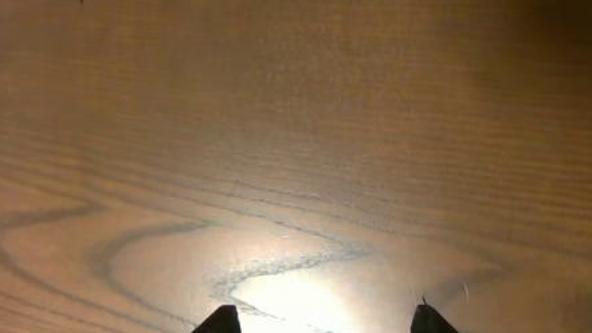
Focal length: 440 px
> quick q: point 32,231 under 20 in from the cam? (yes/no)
yes
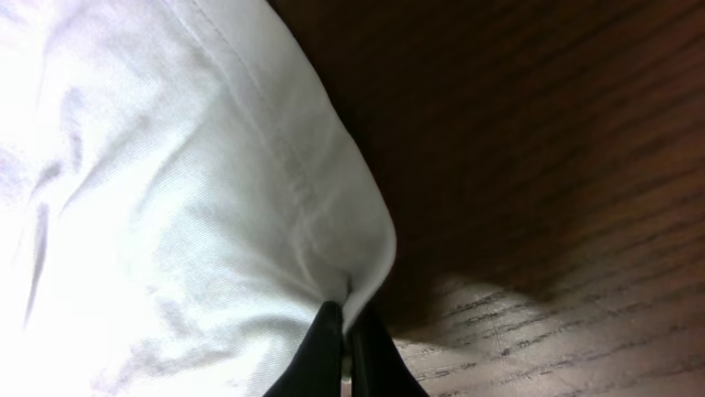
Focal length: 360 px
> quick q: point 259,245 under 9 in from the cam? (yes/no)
yes
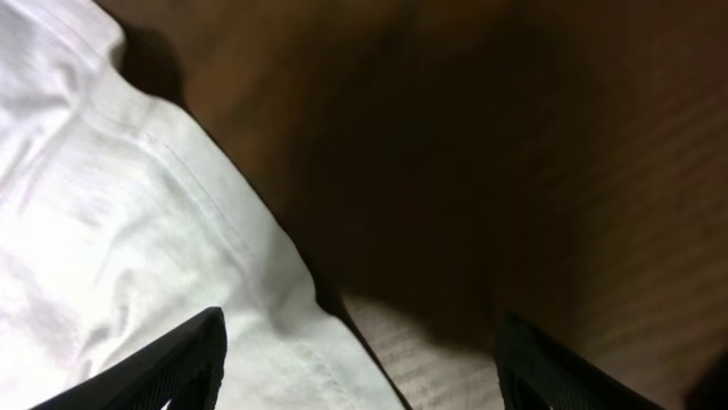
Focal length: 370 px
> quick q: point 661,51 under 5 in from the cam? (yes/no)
yes
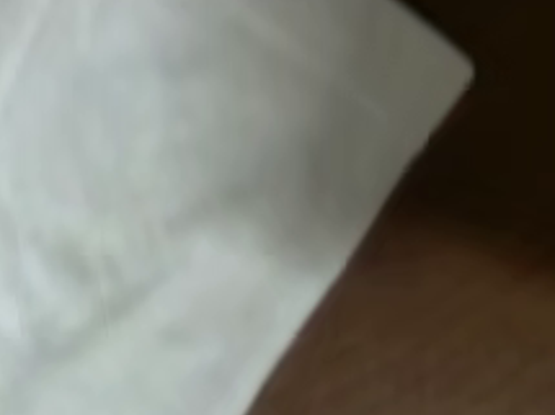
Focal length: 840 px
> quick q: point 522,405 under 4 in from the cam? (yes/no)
no
